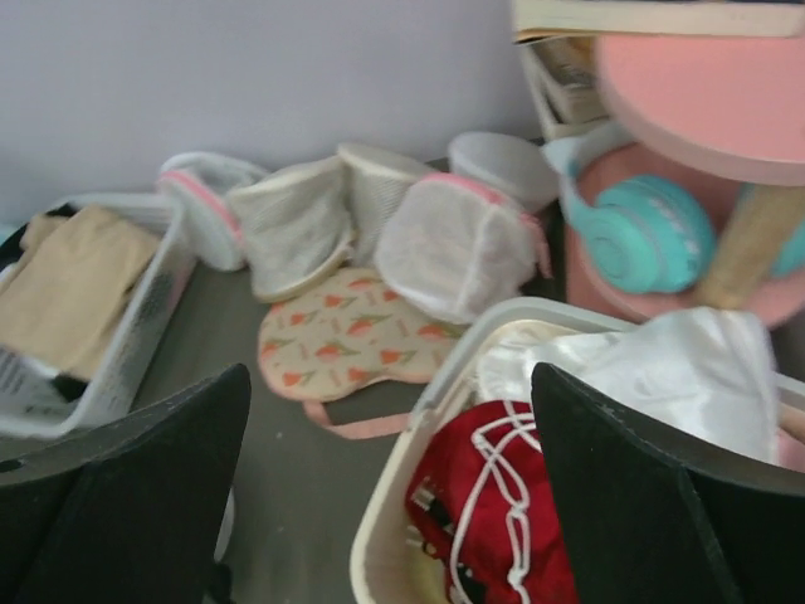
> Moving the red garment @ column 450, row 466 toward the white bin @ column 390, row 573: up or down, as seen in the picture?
down
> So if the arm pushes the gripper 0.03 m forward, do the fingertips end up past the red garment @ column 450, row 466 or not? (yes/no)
no
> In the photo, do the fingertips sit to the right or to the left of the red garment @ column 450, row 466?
left
